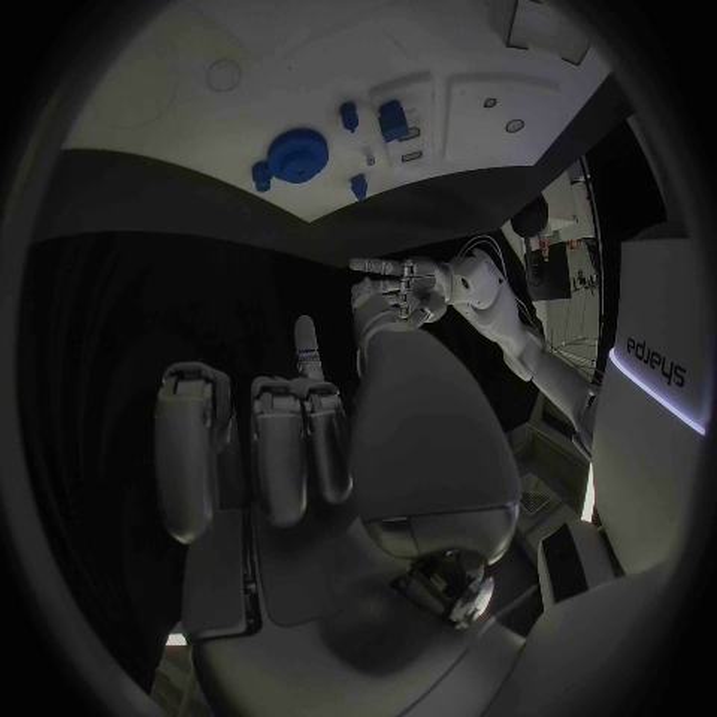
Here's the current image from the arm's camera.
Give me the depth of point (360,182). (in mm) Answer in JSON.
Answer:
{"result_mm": 225}
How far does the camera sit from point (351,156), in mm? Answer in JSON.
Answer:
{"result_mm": 188}
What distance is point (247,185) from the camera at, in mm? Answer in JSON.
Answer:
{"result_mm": 183}
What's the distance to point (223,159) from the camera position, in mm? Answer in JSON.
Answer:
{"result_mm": 131}
